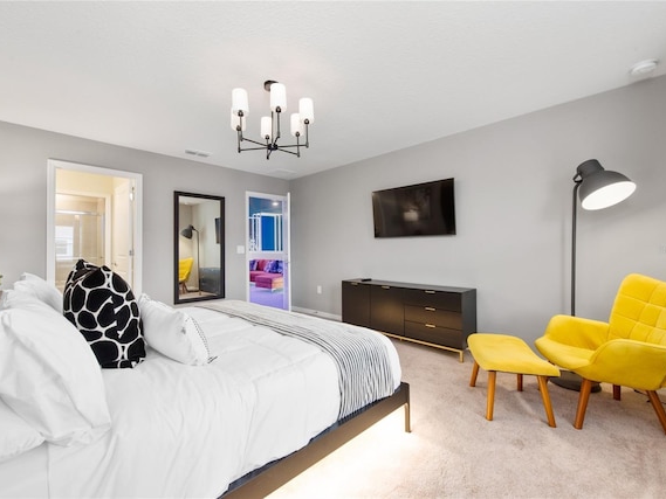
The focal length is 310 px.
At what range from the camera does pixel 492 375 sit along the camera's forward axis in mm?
2159

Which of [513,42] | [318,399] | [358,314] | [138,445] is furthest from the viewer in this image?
[358,314]

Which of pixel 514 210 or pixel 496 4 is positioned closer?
pixel 496 4

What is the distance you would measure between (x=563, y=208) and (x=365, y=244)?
7.74ft

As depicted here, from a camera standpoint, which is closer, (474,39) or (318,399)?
(318,399)

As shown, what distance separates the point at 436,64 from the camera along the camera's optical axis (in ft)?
7.52

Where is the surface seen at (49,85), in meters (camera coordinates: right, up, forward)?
(-2.24, 1.29, 2.42)

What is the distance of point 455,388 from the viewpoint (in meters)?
2.59

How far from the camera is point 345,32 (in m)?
1.93

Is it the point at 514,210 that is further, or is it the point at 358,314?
the point at 358,314

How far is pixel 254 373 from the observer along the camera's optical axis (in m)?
1.33

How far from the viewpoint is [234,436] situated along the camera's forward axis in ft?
3.72

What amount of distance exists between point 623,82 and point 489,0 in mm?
1729

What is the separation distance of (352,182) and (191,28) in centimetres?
312

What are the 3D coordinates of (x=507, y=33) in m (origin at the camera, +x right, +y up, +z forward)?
(1.09, 1.35, 1.99)

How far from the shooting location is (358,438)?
1.89m

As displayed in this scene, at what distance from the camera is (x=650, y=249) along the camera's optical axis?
2563 mm

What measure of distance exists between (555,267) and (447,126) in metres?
1.78

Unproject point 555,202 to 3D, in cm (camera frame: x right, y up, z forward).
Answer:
(207, 44, 299)

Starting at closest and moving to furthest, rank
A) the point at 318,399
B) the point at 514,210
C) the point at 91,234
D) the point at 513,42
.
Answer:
1. the point at 318,399
2. the point at 513,42
3. the point at 514,210
4. the point at 91,234

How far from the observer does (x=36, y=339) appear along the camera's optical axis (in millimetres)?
911

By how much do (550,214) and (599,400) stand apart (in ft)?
5.20

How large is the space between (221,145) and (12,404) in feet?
11.5
